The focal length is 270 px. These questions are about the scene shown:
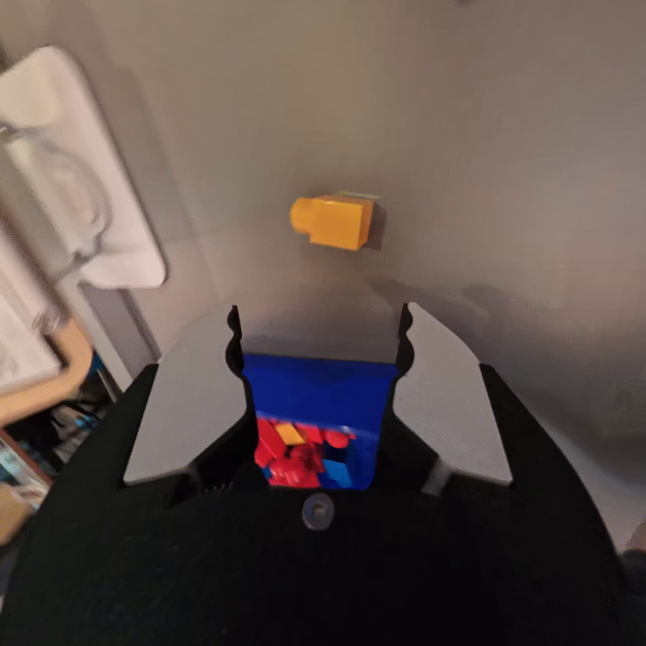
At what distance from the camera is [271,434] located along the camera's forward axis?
13.19 inches

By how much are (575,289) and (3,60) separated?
545 millimetres

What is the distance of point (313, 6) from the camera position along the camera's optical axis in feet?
0.540

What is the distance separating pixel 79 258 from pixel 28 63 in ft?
0.601

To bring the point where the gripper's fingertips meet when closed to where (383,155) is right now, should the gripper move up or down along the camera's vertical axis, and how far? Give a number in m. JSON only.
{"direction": "up", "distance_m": 0.108}

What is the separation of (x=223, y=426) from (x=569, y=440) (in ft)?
1.010

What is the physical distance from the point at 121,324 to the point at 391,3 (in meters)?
0.481

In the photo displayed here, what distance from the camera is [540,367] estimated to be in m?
0.220

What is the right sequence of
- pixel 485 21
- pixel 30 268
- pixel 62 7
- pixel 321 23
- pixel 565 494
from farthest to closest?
1. pixel 62 7
2. pixel 30 268
3. pixel 321 23
4. pixel 485 21
5. pixel 565 494

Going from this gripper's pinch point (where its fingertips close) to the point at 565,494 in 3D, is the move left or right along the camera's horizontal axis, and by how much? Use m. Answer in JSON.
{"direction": "right", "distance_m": 0.050}

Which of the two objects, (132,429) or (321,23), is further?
(321,23)

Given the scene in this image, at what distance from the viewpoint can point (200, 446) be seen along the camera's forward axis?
2.51 inches

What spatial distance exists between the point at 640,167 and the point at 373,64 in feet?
0.533

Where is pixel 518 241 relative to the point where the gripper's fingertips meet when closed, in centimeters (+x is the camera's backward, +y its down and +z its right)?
(-4.2, -4.6, 13.5)

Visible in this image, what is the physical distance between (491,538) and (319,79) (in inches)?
9.57

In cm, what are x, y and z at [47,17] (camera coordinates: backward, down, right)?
(-22.8, -25.7, -23.2)

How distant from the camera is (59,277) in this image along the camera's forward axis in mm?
274

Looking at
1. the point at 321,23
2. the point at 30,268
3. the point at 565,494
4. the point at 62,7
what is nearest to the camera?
the point at 565,494

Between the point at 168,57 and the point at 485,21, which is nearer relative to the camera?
the point at 485,21

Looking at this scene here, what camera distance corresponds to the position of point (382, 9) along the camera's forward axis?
0.155 meters

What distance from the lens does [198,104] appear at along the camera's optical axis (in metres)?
0.218

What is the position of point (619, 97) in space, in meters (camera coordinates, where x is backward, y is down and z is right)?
(-0.140, -0.116, 0.153)

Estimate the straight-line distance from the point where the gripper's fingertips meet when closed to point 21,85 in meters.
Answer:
0.391

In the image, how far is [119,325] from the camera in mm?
426

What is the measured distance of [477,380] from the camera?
0.267 feet

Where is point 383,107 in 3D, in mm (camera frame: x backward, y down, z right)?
(-177, -140, 40)

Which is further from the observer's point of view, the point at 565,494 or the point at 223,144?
the point at 223,144
